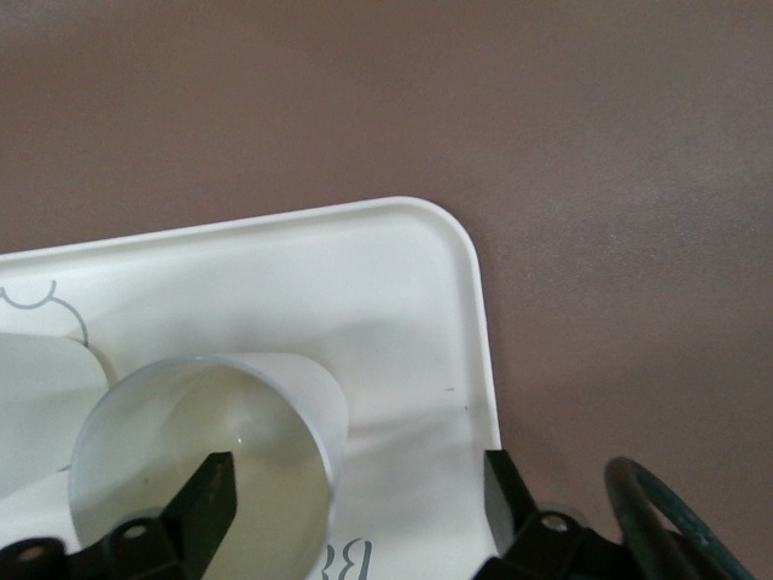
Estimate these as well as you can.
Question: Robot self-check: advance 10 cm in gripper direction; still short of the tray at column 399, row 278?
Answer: No.

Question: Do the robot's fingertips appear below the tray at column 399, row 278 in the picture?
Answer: Yes.

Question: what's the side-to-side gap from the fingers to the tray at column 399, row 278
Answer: 0.6 in right.

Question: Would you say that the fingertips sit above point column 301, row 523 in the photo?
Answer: Yes.

